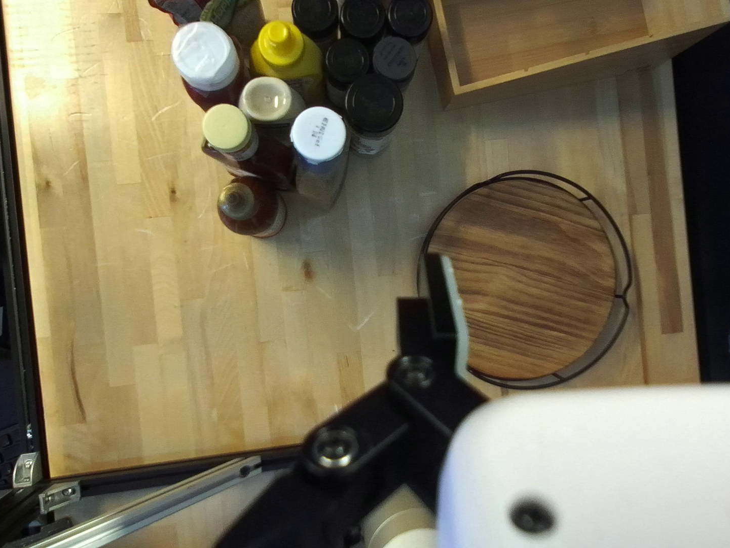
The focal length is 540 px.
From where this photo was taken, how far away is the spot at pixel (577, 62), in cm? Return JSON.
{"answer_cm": 53.7}
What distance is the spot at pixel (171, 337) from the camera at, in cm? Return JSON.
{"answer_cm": 61.1}
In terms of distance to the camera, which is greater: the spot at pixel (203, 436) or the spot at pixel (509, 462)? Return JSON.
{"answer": "spot at pixel (203, 436)"}
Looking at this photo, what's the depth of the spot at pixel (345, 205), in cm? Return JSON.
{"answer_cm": 61.8}
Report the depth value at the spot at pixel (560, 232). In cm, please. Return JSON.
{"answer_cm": 60.4}
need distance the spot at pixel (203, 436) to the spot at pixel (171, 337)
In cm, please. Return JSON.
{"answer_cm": 11.8}
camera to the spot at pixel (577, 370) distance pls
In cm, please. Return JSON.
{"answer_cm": 62.0}
